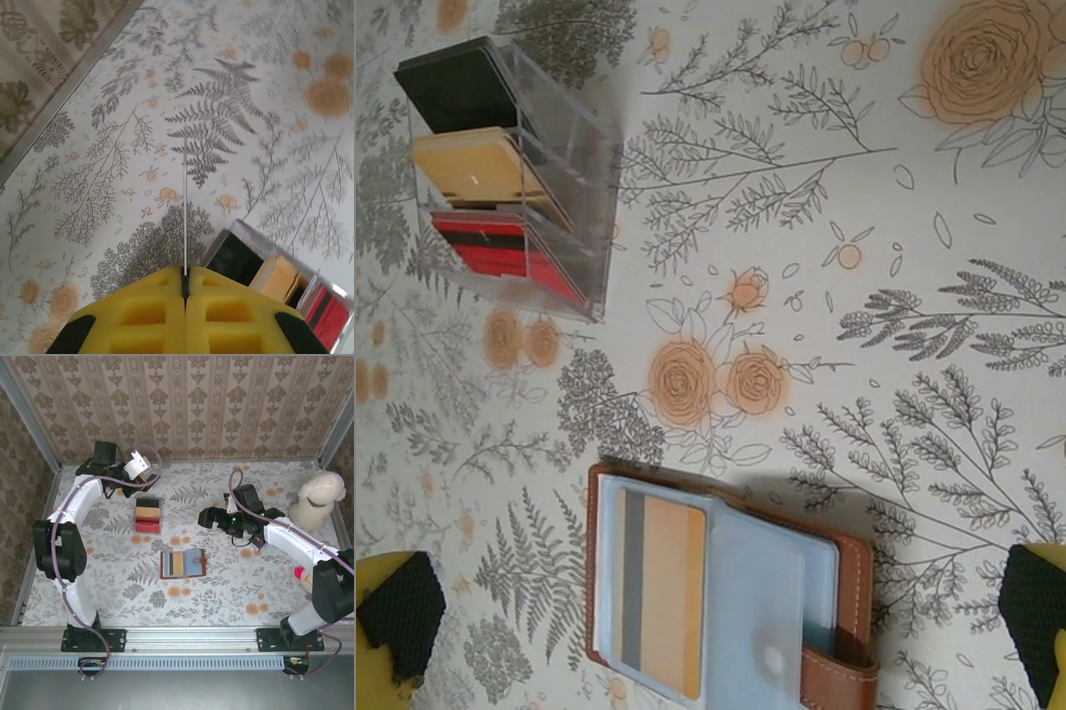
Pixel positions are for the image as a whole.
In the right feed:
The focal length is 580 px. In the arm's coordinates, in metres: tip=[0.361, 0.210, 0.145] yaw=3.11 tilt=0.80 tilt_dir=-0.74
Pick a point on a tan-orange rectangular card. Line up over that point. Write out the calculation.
Tan-orange rectangular card: at (664, 592)
Where the gripper would land: (955, 471)
Error right in the image: about -0.125 m
Error up in the image: about -0.063 m
Image right, in the arm's axes = (cos(yaw), sin(yaw)) = (cos(3.11), sin(3.11)) = (-1.000, 0.032)
Image up, in the arm's axes = (-sin(yaw), cos(yaw)) = (-0.032, -1.000)
Move = error right * image right + error up * image up = -0.125 * (-1.000, 0.032) + (-0.063) * (-0.032, -1.000) = (0.127, 0.059) m
New position = tip + move = (0.361, 0.210) + (0.127, 0.059) = (0.488, 0.269) m
Length of the move = sqrt(0.127^2 + 0.059^2) = 0.140 m
Lined up before moving (within 0.02 m)? 0.140 >= 0.02, so no
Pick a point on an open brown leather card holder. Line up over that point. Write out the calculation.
Open brown leather card holder: at (847, 585)
Where the gripper would land: (955, 471)
Error right in the image: about -0.031 m
Error up in the image: about -0.039 m
Image right, in the arm's axes = (cos(yaw), sin(yaw)) = (cos(3.11), sin(3.11)) = (-1.000, 0.032)
Image up, in the arm's axes = (-sin(yaw), cos(yaw)) = (-0.032, -1.000)
Move = error right * image right + error up * image up = -0.031 * (-1.000, 0.032) + (-0.039) * (-0.032, -1.000) = (0.032, 0.038) m
New position = tip + move = (0.361, 0.210) + (0.032, 0.038) = (0.393, 0.248) m
Length of the move = sqrt(0.032^2 + 0.038^2) = 0.050 m
Lined up before moving (within 0.02 m)? 0.050 >= 0.02, so no
